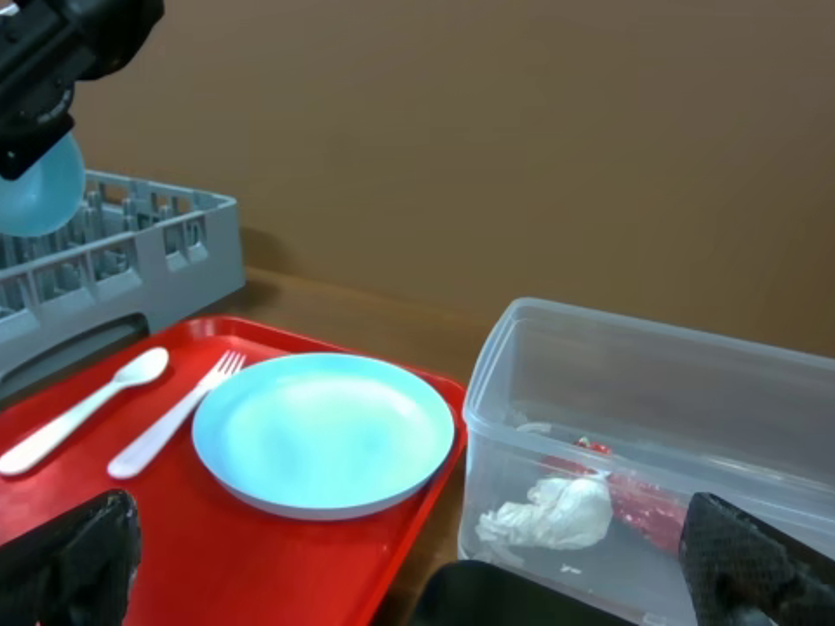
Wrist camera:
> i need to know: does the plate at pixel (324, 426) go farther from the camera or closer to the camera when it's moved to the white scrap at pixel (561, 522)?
closer
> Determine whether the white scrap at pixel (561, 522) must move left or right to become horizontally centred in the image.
left
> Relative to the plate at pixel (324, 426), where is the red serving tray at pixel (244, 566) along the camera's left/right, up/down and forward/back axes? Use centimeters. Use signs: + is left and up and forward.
+2.7, -5.3, -11.6
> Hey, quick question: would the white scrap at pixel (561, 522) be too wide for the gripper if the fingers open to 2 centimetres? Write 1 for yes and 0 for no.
1
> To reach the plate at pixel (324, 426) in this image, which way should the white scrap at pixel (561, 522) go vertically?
up
